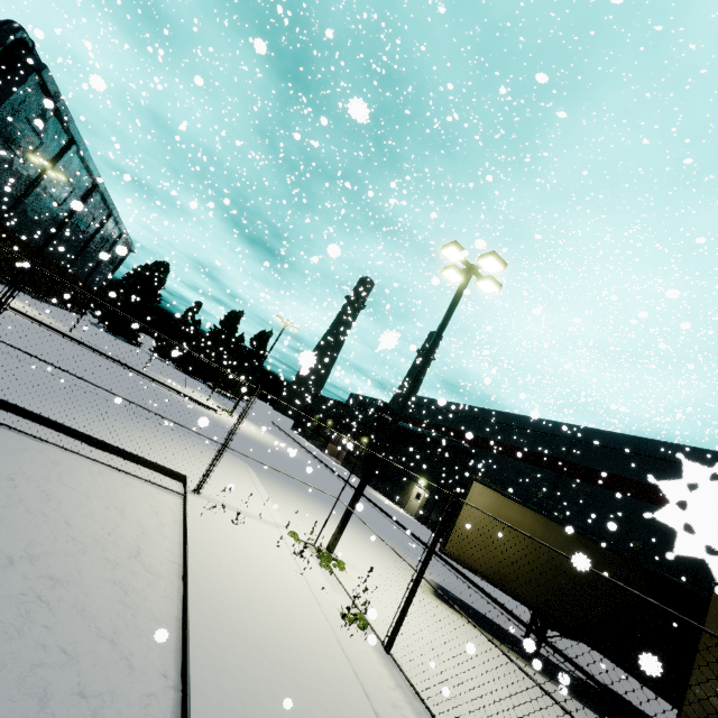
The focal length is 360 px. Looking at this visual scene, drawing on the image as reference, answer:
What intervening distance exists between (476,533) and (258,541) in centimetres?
753

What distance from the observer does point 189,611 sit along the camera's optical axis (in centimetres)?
452

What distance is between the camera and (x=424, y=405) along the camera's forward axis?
3812cm

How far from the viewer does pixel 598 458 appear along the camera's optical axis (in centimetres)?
2188

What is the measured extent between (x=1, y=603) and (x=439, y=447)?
106 feet

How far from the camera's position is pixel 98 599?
13.6 ft

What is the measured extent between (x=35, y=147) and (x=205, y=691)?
145ft

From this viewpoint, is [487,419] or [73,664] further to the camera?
[487,419]

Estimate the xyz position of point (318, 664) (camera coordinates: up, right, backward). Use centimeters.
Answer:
(-415, -56, -488)

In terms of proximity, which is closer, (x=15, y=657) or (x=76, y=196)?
(x=15, y=657)

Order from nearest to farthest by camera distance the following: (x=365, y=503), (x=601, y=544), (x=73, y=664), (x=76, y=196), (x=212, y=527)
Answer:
(x=73, y=664), (x=212, y=527), (x=601, y=544), (x=365, y=503), (x=76, y=196)

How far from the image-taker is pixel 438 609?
10883mm

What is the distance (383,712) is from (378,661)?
1.64 metres

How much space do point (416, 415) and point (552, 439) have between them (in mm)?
15584

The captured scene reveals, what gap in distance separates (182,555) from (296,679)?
279 centimetres

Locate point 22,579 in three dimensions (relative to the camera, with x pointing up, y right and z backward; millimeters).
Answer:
(-2383, -3632, -3881)

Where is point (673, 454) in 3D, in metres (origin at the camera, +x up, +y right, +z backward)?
(-5.02, 16.48, -18.80)

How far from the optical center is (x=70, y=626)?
11.9 feet

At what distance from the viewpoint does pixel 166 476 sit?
938 centimetres

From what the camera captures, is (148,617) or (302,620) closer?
(148,617)

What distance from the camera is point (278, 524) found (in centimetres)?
961

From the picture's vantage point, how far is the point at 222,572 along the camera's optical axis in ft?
19.2

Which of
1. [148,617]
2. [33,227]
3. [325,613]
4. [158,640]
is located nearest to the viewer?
[158,640]
